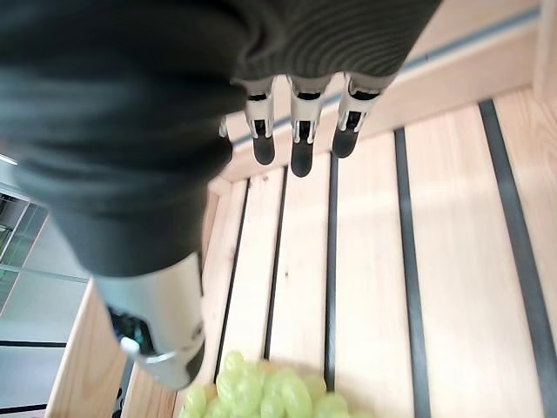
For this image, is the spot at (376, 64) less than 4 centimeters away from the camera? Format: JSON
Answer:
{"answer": false}
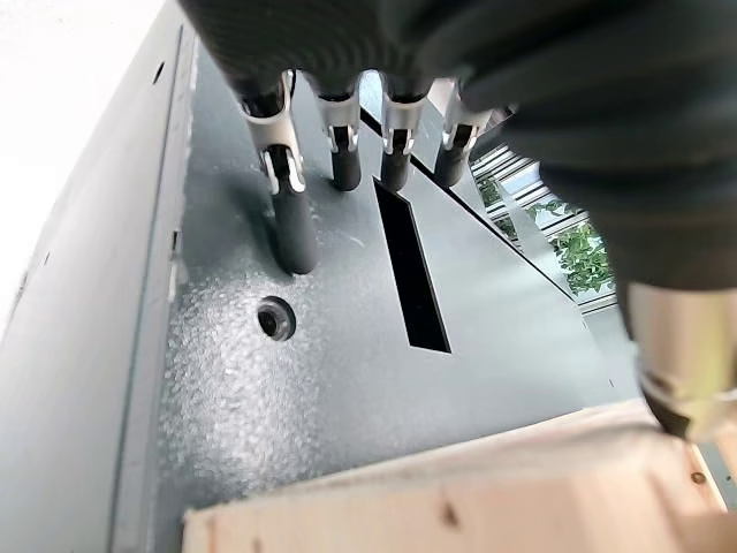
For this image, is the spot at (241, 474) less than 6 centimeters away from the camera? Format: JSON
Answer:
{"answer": false}
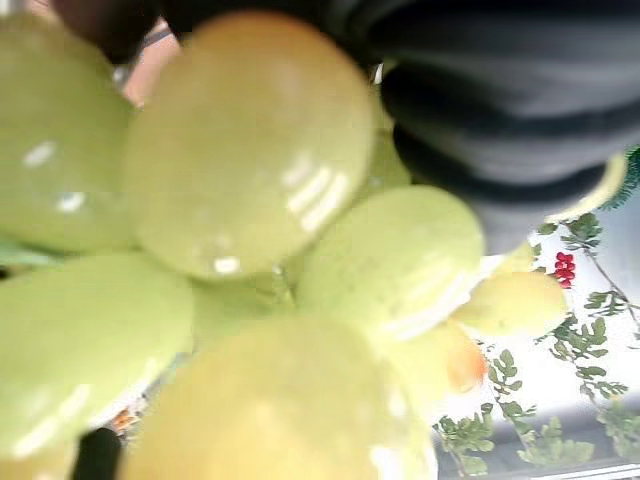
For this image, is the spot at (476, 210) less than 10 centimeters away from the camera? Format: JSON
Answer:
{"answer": true}
